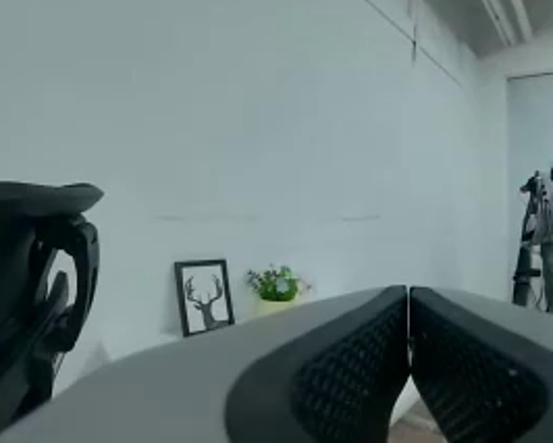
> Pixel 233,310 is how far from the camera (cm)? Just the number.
107.1
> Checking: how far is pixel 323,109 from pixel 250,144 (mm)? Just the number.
365
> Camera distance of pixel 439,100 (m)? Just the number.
1.844
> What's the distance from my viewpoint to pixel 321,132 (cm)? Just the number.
122.1
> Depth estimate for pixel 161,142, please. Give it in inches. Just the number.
34.8
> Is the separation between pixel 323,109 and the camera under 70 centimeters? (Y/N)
N.
